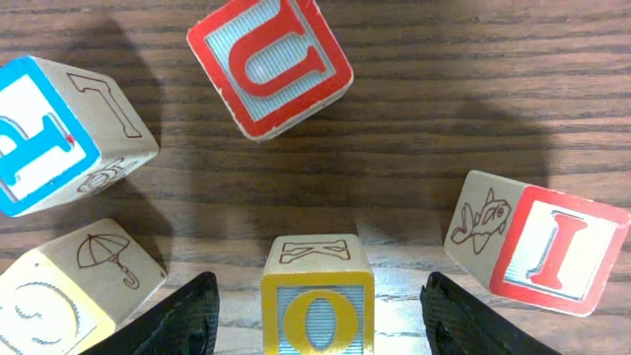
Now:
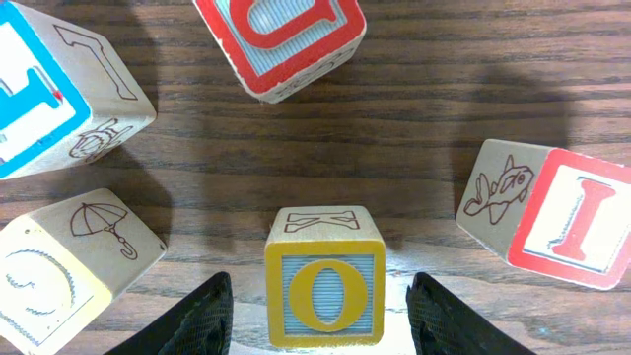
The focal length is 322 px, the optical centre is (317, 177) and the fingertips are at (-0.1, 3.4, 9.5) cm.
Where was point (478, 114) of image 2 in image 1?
[462, 147]
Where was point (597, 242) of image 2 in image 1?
[573, 271]
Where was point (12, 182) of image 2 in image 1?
[22, 217]
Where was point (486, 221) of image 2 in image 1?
[470, 250]
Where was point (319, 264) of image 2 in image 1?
[312, 294]
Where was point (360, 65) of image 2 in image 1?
[350, 102]
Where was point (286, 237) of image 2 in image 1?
[281, 268]
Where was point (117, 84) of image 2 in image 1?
[124, 123]
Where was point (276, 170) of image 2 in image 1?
[272, 200]
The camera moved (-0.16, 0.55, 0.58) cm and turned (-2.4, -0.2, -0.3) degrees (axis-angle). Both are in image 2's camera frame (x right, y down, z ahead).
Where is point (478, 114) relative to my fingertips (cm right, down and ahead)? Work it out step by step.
In image 1: (462, 147)
Lens distortion: small
Corrected for the turn = (462, 147) rotated by (2.4, 0.2, 0.3) degrees = (464, 134)
Disparity in y = 134 - 114 = 20 px
Pixels from centre = 134 - 177 = -43 px
Depth = (focal length * move down - pixels from centre * move ahead) / disparity = (322 * 0.55 - (-43) * 0.58) / 20 = (177.1 - (-24.94)) / 20 = 202.04 / 20 = 10.1 cm
Right of the camera = (x - centre x) * depth / focal length = (478 - 317) * 10.1 / 322 = 5.0 cm
Down from the camera = (y - centre y) * depth / focal length = (114 - 177) * 10.1 / 322 = -2.0 cm
Offset = (right, down, depth) - fingertips = (5.0, -2.0, 10.1) - (-0.1, 3.4, 9.5) = (5.1, -5.4, 0.6) cm
Is that point where the fingertips would close? no
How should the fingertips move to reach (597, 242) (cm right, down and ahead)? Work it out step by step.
In image 1: (573, 271)
Lens distortion: small
Corrected for the turn = (573, 271) rotated by (2.4, 0.2, 0.3) degrees = (571, 258)
Disparity in x = 571 - 597 = -26 px
Pixels from centre = 571 - 317 = 254 px
Depth = (focal length * move right - pixels from centre * move ahead) / disparity = (322 * (-0.16) - 254 * 0.58) / (-26) = (-51.52 - 147.32) / (-26) = -198.84 / (-26) = 7.6 cm
Right of the camera = (x - centre x) * depth / focal length = (597 - 317) * 7.6 / 322 = 6.6 cm
Down from the camera = (y - centre y) * depth / focal length = (242 - 177) * 7.6 / 322 = 1.5 cm
Offset = (right, down, depth) - fingertips = (6.6, 1.5, 7.6) - (-0.1, 3.4, 9.5) = (6.7, -1.9, -1.9) cm
Is that point where the fingertips would close? no
